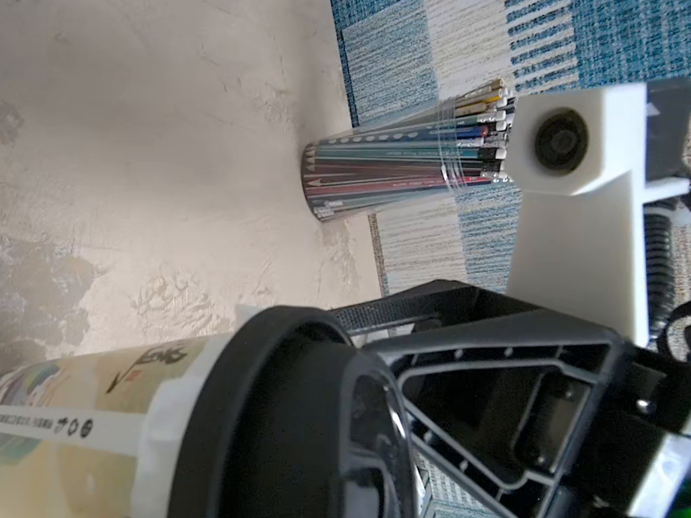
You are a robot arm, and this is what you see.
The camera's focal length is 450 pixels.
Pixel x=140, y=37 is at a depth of 11.8 in.
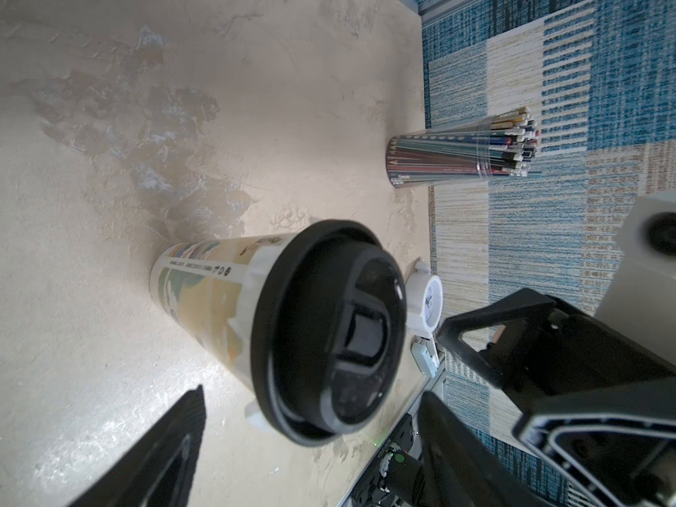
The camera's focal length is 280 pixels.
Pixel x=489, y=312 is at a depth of 7.9 in.
